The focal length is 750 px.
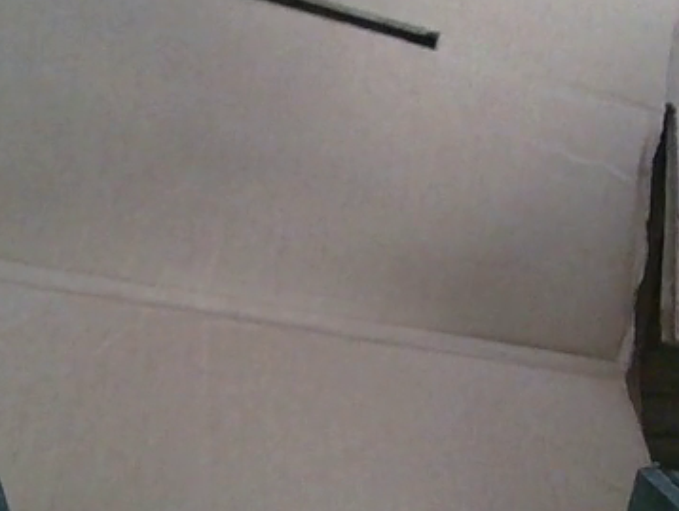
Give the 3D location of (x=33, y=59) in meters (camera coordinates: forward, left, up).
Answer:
(0.135, 0.057, 0.036)

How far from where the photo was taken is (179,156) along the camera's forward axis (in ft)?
0.472

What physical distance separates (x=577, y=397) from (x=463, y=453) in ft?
0.124

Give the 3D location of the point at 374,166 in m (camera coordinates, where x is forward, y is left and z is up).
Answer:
(0.157, -0.007, 0.019)

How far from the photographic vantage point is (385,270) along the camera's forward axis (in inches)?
6.17

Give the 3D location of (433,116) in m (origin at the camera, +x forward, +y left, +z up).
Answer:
(0.161, -0.020, 0.030)

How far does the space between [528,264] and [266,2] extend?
80 mm

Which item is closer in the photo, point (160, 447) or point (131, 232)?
point (160, 447)

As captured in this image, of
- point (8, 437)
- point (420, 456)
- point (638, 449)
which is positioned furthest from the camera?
point (638, 449)

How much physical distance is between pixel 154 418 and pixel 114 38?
72 millimetres

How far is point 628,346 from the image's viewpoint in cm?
17.3

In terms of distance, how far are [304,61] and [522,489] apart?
9.2 centimetres

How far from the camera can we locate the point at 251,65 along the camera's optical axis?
149mm

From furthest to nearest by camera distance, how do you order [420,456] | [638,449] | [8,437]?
[638,449] → [420,456] → [8,437]

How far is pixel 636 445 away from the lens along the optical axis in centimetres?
15.6

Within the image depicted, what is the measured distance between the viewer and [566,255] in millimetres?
170

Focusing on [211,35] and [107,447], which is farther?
[211,35]

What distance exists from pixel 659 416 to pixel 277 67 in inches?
5.15

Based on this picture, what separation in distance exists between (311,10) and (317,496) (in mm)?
96

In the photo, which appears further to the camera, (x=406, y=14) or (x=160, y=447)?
(x=406, y=14)

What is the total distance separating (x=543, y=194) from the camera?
0.169 meters

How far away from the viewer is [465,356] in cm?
15.7

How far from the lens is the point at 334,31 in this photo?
0.154 meters
